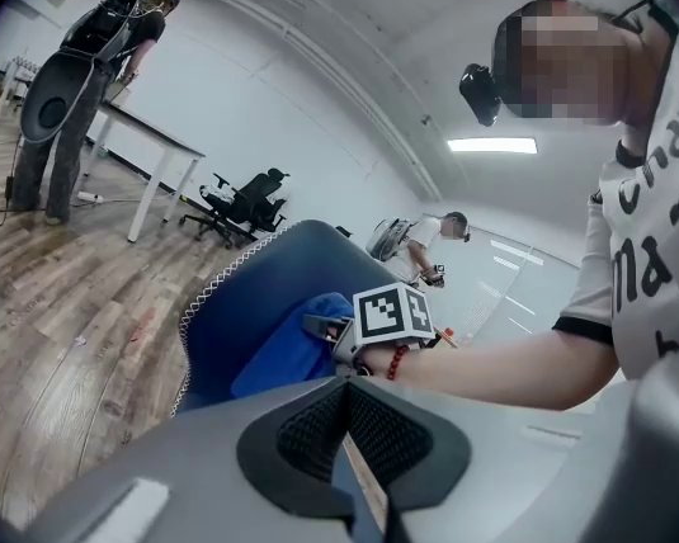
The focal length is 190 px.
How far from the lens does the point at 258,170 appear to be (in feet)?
8.680

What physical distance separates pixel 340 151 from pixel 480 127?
2.378 m

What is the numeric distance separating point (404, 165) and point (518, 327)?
3.480 m

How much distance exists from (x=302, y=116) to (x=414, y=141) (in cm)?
213.9

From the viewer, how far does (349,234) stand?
3.296 metres

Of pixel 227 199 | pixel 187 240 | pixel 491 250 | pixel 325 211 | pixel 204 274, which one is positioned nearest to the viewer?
pixel 204 274

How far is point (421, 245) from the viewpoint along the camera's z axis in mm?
1323

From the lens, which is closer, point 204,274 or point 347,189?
point 204,274

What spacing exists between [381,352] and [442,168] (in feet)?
15.162

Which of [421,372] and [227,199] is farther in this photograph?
[227,199]

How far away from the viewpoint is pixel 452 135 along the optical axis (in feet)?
9.277

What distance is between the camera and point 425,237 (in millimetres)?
1319

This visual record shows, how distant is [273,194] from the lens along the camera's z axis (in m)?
2.852

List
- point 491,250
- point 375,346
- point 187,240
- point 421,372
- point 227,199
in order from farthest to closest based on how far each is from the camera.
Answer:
point 491,250
point 227,199
point 187,240
point 375,346
point 421,372

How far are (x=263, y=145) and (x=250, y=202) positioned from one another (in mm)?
1199

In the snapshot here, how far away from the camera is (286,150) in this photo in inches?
105.27

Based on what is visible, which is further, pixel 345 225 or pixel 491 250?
pixel 345 225

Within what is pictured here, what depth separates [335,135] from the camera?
285.4 cm

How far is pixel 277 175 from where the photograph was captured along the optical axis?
2.323 meters

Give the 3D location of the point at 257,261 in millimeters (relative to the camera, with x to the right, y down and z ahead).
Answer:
(-112, -14, 251)

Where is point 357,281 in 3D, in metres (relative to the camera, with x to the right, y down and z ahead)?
(0.033, 0.017, 0.350)

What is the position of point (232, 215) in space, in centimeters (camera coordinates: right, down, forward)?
(-118.0, -63.5, 194.9)

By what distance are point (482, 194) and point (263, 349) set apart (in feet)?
13.387
